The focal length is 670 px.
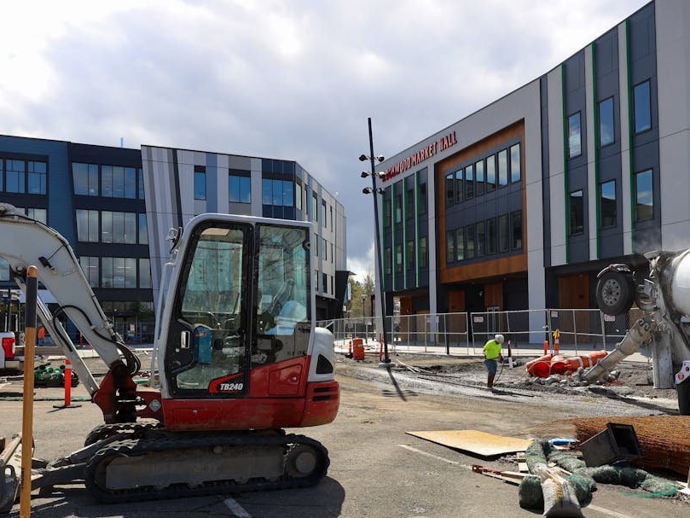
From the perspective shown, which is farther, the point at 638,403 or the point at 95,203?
the point at 95,203

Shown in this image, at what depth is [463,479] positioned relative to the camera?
775 centimetres

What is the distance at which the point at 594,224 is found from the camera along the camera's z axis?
31.2 meters

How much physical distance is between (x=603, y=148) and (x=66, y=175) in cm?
4072

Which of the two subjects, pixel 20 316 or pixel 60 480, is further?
pixel 20 316

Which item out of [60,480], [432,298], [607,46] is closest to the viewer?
[60,480]

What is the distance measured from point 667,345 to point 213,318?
1129 cm

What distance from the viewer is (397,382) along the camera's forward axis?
21.7m

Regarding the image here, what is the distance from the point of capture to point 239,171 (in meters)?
57.2

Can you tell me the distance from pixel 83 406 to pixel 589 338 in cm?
1909

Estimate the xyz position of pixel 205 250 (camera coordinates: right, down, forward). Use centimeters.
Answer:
(-146, -9, 695)

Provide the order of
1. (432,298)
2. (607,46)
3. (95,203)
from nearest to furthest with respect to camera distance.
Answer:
(607,46), (432,298), (95,203)

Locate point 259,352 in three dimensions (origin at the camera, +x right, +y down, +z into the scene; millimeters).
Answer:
(-899, 978, 6981)

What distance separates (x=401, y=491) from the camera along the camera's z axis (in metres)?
7.18

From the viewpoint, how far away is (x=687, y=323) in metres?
14.1

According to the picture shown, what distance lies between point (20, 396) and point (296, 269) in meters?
12.4

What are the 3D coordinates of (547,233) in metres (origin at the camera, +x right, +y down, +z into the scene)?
(10.25, -1.29, 34.30)

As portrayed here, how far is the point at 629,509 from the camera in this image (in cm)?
672

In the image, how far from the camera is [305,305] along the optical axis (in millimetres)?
7156

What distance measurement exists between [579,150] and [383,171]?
21.7m

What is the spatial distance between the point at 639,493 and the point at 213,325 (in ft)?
16.1

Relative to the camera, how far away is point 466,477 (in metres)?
7.84

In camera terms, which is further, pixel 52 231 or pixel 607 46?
pixel 607 46
